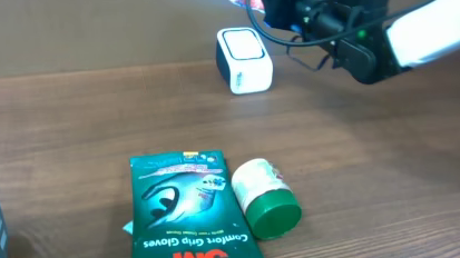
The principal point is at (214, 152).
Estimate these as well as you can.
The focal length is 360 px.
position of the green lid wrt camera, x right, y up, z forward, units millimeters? (69, -71, 421)
